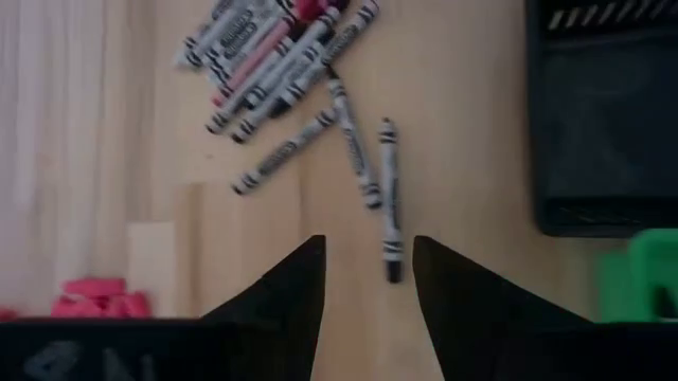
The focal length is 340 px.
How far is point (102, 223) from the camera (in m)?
0.25
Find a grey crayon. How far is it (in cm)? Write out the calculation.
Location: (252, 179)
Edge pixels: (236, 192), (334, 113)
Size in pixels = √((334 − 236)² + (192 − 113)²) = 126 px
Real size ≈ 7.9 cm
Depth = focal length × real size ÷ size in pixels = 340 × 7.9 ÷ 126 = 21.3 cm
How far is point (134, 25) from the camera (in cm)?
25.3
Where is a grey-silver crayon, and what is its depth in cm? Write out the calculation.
Location: (387, 132)
Edge pixels: (387, 118), (394, 282)
Size in pixels = √((394 − 387)² + (282 − 118)²) = 164 px
Real size ≈ 9.1 cm
Depth = focal length × real size ÷ size in pixels = 340 × 9.1 ÷ 164 = 18.9 cm
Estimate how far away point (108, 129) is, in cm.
25.2
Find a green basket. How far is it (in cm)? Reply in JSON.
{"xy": [637, 271], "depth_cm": 11.6}
